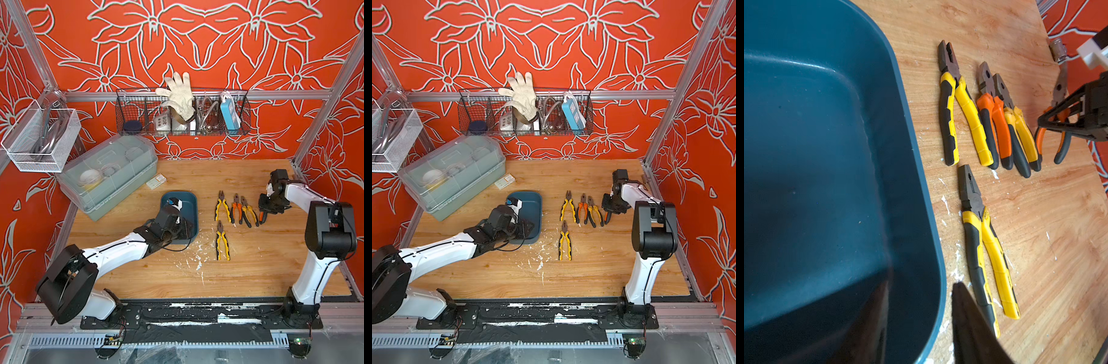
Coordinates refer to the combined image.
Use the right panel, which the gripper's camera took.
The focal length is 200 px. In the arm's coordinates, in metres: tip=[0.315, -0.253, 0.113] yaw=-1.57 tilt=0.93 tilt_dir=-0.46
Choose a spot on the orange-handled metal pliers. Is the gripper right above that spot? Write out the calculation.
Orange-handled metal pliers: pixel (999, 125)
Spot straight below the gripper: (858, 275)
Error right in the image ≈ 0.194 m
Error up in the image ≈ 0.186 m
Image right, in the arm's axes = (cos(yaw), sin(yaw)) = (cos(-1.57), sin(-1.57)) = (0.001, -1.000)
Image up, in the arm's axes = (-sin(yaw), cos(yaw)) = (1.000, 0.001)
Move = error right · image right + error up · image up = 0.194 · (0.001, -1.000) + 0.186 · (1.000, 0.001) = (0.186, -0.194) m
Target = tip + move = (0.315, -0.253) + (0.186, -0.194) = (0.501, -0.447) m
Distance to move = √(0.186² + (-0.194)²) = 0.269 m
Lined up (within 0.02 m)? 0.269 ≥ 0.02, so no
